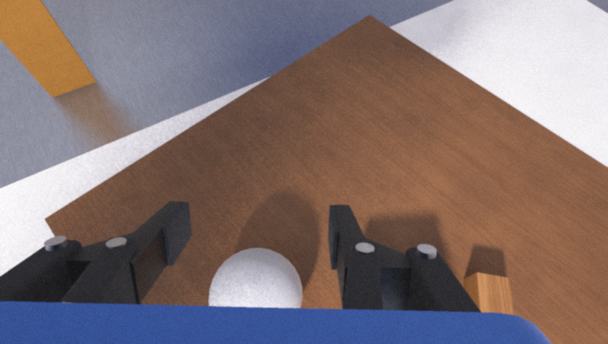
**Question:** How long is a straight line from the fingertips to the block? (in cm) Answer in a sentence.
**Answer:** Distance from the claw tips to the block is estimated at 22.6cm.

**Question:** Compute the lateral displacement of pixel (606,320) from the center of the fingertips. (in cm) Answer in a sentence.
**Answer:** Seen from the wrist camera, pixel (606,320) is offset from the fingertips by 25.8cm right.

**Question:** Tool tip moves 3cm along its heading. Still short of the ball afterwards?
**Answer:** Yes

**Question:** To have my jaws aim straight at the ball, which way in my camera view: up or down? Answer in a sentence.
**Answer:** In image space, the end effector points at the ball after moving down.

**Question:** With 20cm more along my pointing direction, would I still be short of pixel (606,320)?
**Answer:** No

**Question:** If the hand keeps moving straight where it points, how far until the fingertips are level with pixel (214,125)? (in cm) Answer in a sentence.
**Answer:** Along the tool axis, pixel (214,125) sits beyond the tool tip by 25.3cm.

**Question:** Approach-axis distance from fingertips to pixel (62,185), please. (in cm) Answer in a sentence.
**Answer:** Measured along the approach axis, the fingertips are short of pixel (62,185) by 19.5cm.

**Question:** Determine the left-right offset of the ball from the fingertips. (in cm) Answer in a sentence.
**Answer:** Centering the tool tip on the ball calls for a sideways translation of 1.6cm left.

